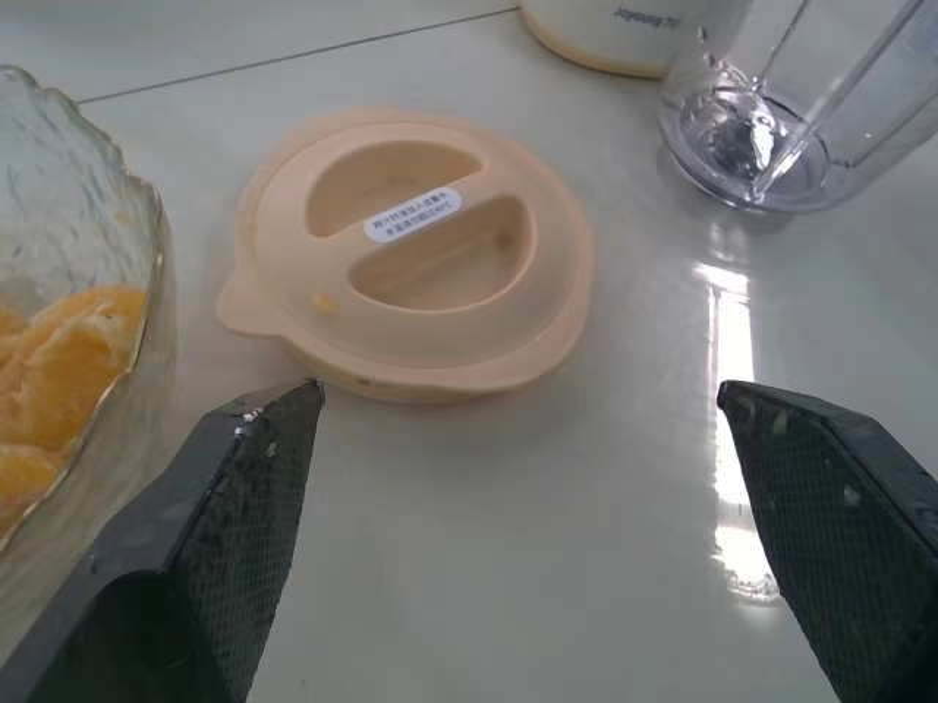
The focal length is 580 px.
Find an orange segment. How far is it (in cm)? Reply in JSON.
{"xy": [74, 350], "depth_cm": 14.9}
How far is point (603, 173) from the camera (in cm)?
28.0
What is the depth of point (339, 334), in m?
0.179
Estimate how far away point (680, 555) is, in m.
0.185
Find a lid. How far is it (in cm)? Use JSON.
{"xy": [415, 255], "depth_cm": 20.5}
